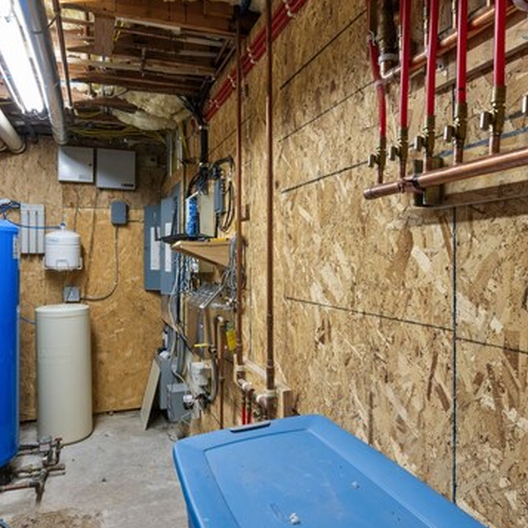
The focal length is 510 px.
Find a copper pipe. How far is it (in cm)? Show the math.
Location: (238, 206)
Opposite edges: (238, 31), (238, 377)
Size in pixels = 377 - 31 = 346 px
True size ≈ 172.9 cm
Depth = focal length × true size / size in pixels = 510 × 172.9 / 346 = 254.9 cm
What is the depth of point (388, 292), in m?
1.485
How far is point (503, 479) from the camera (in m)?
1.187
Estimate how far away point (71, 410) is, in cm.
366.1
